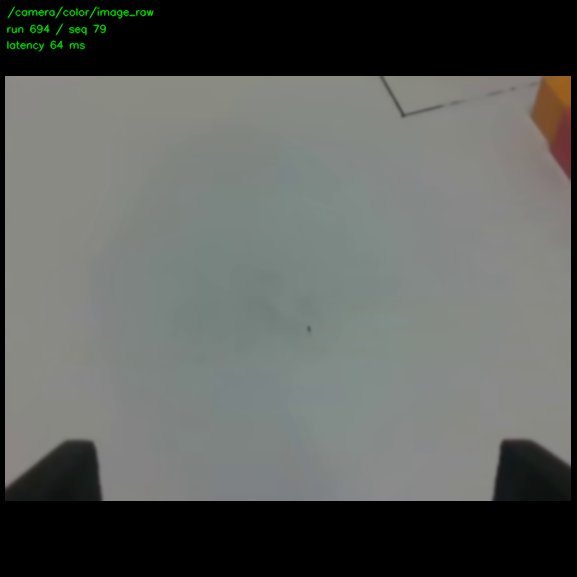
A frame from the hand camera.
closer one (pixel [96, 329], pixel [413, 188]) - Pixel [96, 329].
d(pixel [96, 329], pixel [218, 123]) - 22.2 cm.
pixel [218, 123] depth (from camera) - 54.8 cm.
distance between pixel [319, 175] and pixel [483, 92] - 17.0 cm.
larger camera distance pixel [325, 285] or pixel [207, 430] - Pixel [325, 285].
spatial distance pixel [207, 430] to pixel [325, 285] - 12.6 cm.
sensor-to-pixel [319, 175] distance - 49.8 cm.
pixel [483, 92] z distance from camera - 55.0 cm.
